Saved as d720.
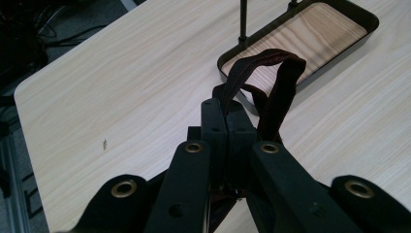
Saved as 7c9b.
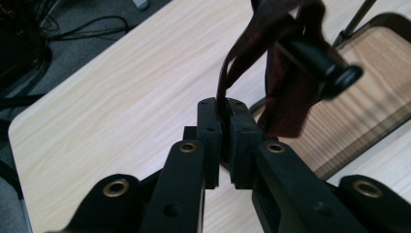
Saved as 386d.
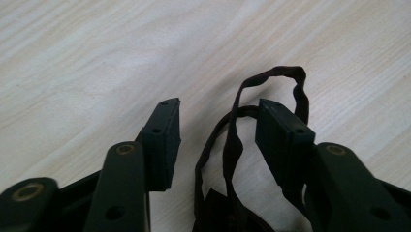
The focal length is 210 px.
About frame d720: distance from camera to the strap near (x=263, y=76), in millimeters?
288
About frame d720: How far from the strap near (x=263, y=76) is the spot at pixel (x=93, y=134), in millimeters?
261
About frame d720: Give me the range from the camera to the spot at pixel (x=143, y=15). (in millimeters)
397
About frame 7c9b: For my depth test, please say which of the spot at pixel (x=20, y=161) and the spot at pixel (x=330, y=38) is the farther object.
spot at pixel (x=20, y=161)
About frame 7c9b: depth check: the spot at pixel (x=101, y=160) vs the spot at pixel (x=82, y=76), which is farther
spot at pixel (x=82, y=76)
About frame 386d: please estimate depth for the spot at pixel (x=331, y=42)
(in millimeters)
134
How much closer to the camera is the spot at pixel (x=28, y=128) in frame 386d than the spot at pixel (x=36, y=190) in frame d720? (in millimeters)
840
